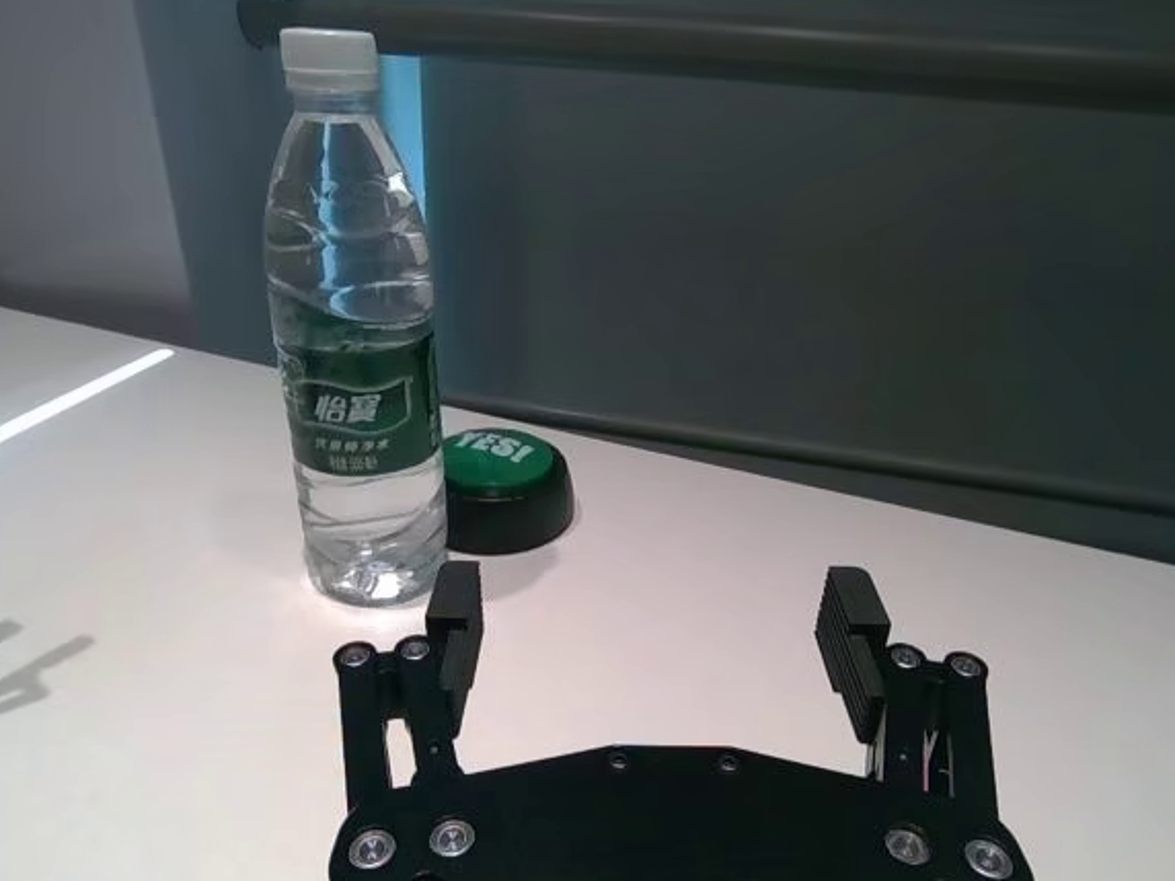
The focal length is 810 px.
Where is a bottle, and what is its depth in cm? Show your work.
Position in the image: (350, 284)
Endpoints: (328, 32), (376, 605)
Size in the image = √((376 − 328)² + (605 − 32)²) = 575 px
Real size ≈ 22.4 cm
Depth = focal length × real size / size in the image = 810 × 22.4 / 575 = 31.6 cm
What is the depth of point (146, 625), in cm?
34.4
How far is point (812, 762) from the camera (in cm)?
29.9
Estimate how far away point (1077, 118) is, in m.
0.763
